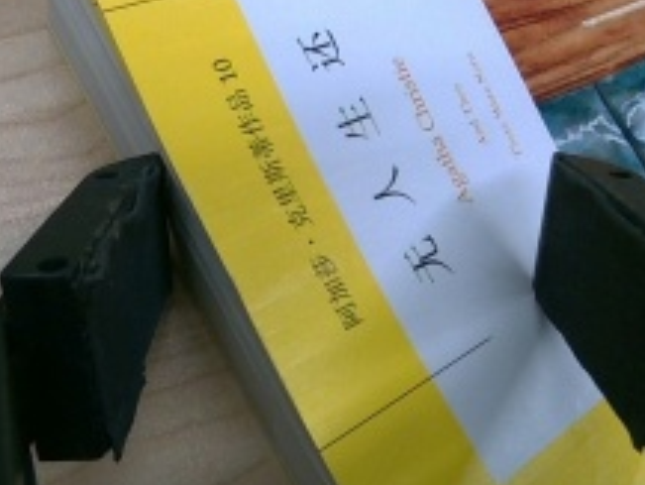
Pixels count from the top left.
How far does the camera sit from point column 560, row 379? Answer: Roughly 9.5cm
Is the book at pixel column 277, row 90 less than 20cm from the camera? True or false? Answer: True
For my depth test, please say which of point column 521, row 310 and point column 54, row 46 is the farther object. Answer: Point column 54, row 46
